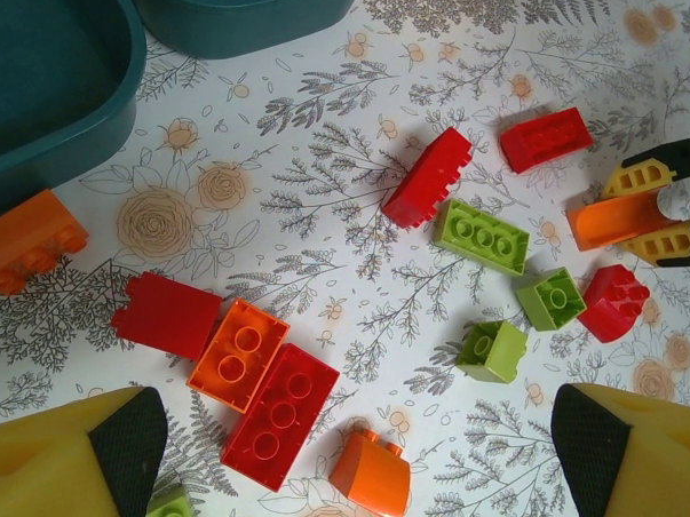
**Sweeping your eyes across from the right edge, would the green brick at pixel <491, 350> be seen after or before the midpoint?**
before

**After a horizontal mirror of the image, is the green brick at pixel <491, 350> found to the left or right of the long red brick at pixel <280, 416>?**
left

